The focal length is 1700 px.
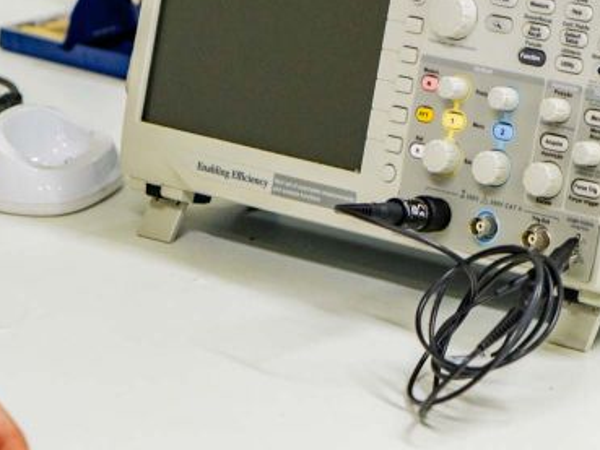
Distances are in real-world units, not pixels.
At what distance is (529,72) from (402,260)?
0.59ft

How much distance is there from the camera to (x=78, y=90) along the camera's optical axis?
1377 millimetres

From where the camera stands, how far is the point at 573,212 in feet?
3.20

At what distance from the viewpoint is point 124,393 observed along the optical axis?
36.6 inches

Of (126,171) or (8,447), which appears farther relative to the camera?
(126,171)

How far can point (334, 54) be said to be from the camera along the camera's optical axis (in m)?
1.04

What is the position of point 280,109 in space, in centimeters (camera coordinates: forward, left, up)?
(107, 1, 7)

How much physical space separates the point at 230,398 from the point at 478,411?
135 millimetres

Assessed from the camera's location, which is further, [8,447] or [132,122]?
[132,122]

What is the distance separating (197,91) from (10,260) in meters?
0.16

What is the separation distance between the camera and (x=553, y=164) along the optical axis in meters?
0.97

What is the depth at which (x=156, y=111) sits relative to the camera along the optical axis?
3.66ft

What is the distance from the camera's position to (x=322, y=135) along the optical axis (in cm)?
105

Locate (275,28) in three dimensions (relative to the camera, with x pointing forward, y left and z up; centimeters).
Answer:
(106, 2, 12)

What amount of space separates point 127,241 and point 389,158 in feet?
0.67

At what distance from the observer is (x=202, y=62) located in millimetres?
1090

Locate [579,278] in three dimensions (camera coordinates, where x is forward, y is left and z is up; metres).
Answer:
(0.97, -0.16, -0.03)

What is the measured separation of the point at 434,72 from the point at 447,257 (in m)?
0.11

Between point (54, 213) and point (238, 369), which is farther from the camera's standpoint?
point (54, 213)

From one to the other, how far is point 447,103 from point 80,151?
30 cm

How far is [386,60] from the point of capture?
102cm
